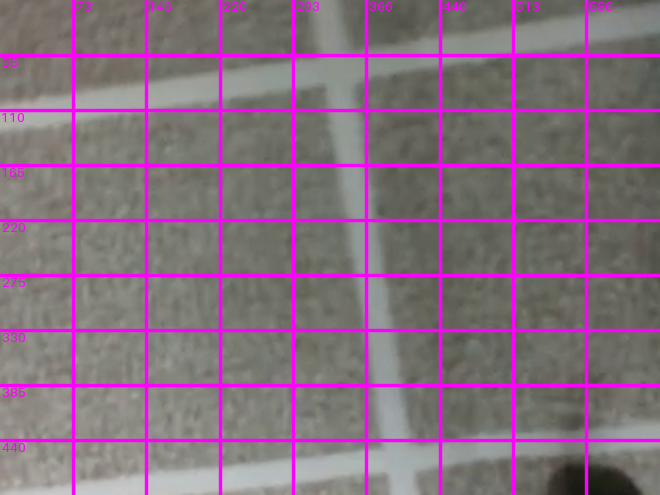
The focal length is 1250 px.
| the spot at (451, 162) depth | 12.4 cm |
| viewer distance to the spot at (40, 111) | 12.6 cm |
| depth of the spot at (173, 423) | 13.2 cm |
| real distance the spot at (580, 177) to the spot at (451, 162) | 1.3 cm |
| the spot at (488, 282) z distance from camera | 12.6 cm |
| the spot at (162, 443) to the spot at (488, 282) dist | 3.8 cm |
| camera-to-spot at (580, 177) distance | 12.3 cm |
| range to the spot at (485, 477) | 13.0 cm |
